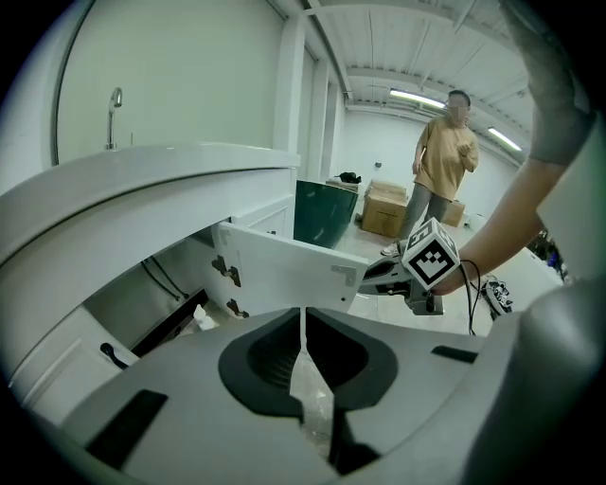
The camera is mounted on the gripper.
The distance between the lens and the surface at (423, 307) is 20.6 centimeters.
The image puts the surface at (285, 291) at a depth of 28.4 centimeters.
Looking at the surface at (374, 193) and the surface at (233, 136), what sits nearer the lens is the surface at (233, 136).
